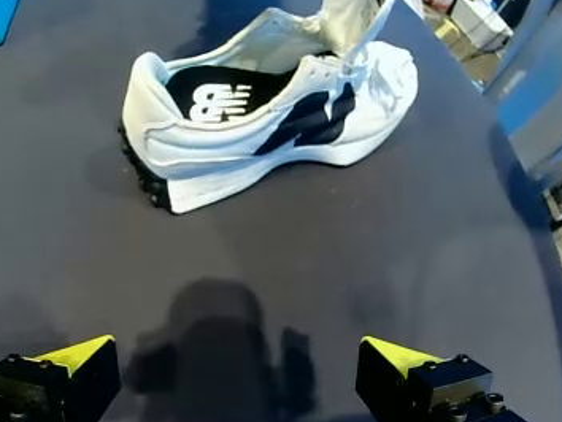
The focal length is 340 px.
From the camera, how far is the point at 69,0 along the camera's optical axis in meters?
0.359

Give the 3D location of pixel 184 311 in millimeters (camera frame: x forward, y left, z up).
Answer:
(234, 70, -75)

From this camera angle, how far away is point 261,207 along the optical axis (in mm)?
278

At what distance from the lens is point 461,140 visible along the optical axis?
0.353 m

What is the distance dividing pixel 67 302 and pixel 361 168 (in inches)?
11.08

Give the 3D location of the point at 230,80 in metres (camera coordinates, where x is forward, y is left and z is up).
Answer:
(0.236, 0.036, 0.098)

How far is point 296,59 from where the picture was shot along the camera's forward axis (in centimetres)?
25.2

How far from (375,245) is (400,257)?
2.7 cm

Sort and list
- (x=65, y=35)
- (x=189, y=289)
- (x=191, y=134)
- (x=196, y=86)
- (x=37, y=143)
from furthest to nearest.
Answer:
(x=65, y=35) > (x=37, y=143) > (x=189, y=289) > (x=196, y=86) > (x=191, y=134)

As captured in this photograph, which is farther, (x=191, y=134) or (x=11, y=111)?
(x=11, y=111)

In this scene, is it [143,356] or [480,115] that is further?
[480,115]

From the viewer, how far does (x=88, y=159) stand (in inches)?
10.50

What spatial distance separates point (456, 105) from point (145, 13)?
41.9 cm

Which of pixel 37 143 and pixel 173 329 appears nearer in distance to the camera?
pixel 173 329

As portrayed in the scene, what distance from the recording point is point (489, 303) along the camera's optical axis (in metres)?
0.280

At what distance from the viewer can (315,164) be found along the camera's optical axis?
0.302 meters

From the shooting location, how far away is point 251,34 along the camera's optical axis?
0.721 ft

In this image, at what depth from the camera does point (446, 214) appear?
0.308m

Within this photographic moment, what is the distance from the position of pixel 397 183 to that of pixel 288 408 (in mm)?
222

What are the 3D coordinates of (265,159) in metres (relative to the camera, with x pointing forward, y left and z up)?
(0.265, 0.012, 0.041)

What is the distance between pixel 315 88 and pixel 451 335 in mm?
239

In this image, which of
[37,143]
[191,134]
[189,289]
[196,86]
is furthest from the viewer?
[37,143]

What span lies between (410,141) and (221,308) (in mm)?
252
